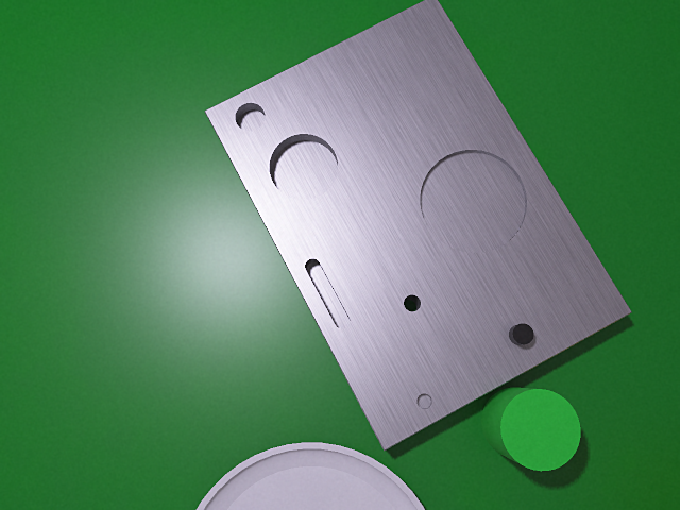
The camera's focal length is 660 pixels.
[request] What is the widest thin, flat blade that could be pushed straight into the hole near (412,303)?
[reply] About 0.8 centimeters
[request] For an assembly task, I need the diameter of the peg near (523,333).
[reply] About 1.0 centimeters
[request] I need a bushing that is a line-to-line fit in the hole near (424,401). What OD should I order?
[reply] About 0.7 centimeters
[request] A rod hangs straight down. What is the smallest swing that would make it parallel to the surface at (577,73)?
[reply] About 90 degrees
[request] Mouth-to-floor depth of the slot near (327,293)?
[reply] About 1.0 centimeters
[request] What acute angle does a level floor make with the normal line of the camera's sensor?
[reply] About 79 degrees
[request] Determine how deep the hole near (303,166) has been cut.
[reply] About 1.0 centimeters
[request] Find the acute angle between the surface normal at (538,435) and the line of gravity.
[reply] About 0 degrees
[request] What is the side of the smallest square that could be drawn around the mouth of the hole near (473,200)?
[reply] About 5.4 centimeters
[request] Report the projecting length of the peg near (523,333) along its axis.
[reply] About 0.8 centimeters
